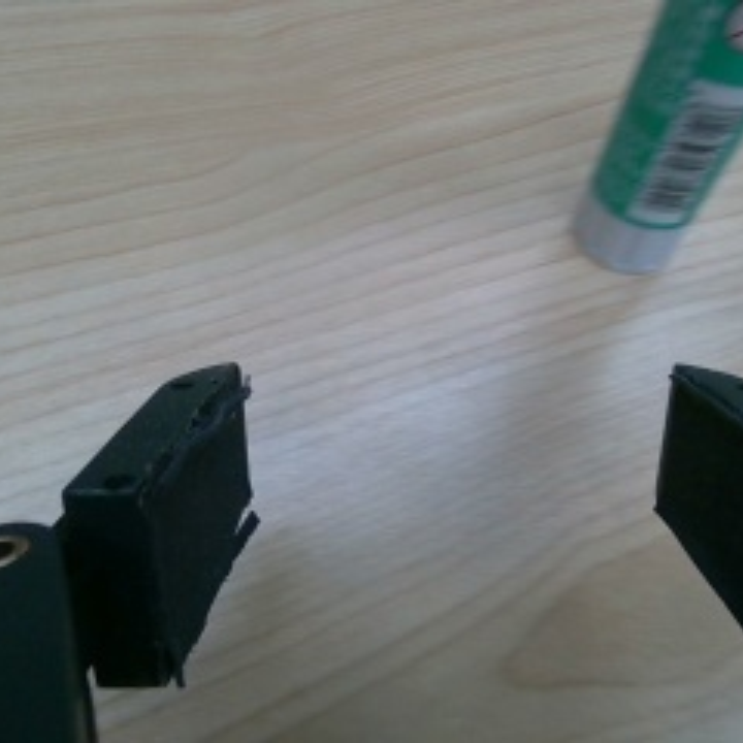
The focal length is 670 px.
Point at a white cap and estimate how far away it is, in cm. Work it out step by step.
Location: (630, 249)
Endpoints: (573, 221), (669, 256)
Span in the image = √((669 - 573)² + (256 - 221)²) = 102 px
Actual span ≈ 2.3 cm
Depth = focal length · actual span / span in the image = 670 · 2.3 / 102 = 15.1 cm
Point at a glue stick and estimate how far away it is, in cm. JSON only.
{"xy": [725, 41], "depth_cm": 10.9}
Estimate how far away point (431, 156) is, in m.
0.172
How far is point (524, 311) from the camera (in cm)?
14.8
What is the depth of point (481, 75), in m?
0.192
